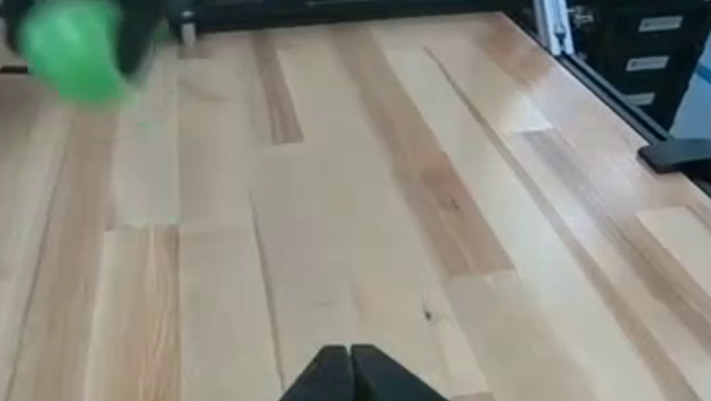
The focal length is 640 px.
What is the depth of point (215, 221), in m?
0.376
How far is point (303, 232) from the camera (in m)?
0.366
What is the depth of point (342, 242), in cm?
35.9
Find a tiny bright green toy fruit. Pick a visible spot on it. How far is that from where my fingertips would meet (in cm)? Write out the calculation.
Where the fingertips would meet: at (357, 373), depth: about 11.0 cm
Tiny bright green toy fruit: at (69, 30), depth: about 23.5 cm
Forward = object depth - fingertip depth = 23.5 - 11.0 = 12.5 cm
Right of the fingertips: about -9.5 cm
Down from the fingertips: about -10.5 cm
Straight-line distance = sqrt(forward^2 + right^2 + down^2) = sqrt(12.5^2 + (-9.5)^2 + (-10.5)^2) = 18.9 cm
